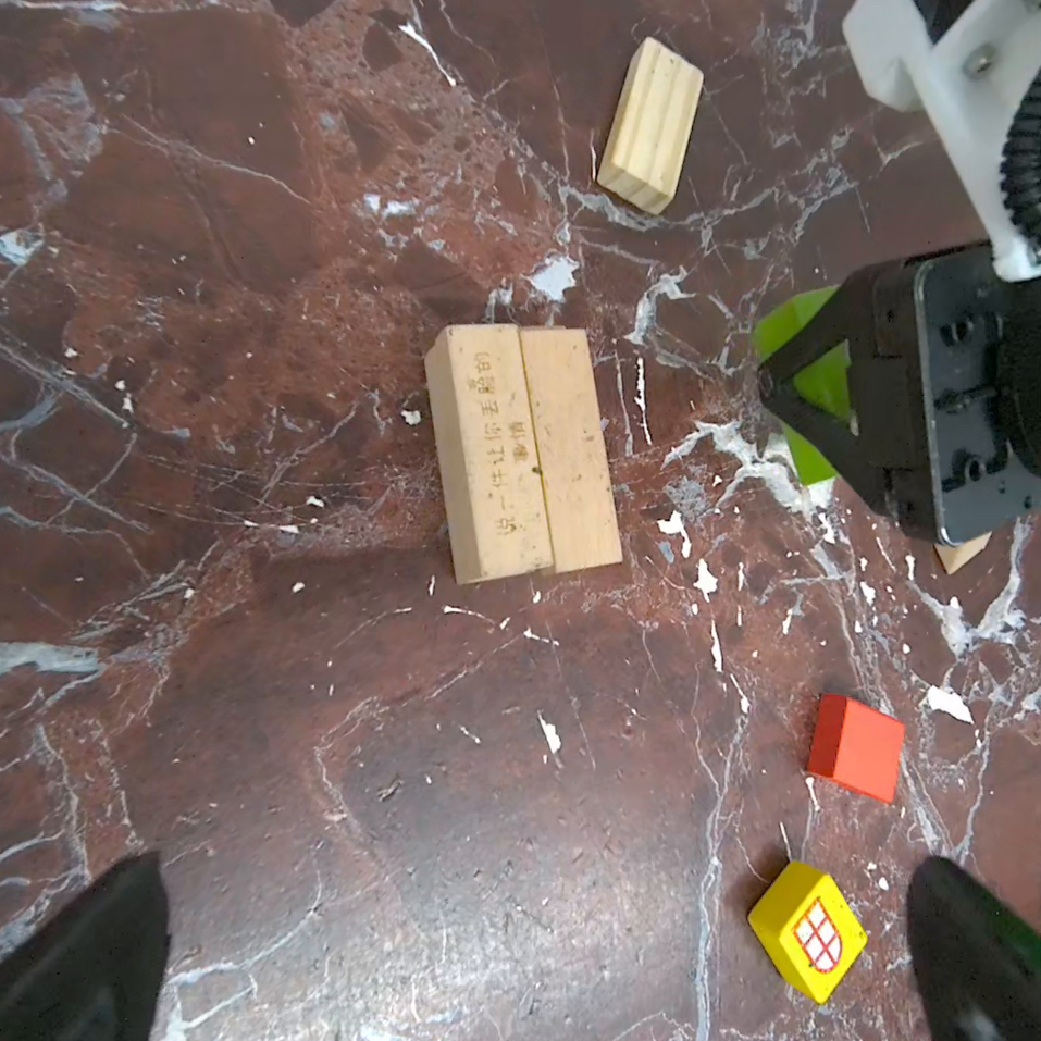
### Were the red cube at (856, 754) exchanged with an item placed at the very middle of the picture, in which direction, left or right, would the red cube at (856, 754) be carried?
Left.

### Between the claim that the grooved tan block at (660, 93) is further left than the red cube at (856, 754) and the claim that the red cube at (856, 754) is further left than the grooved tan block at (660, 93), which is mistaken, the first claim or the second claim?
The second claim.

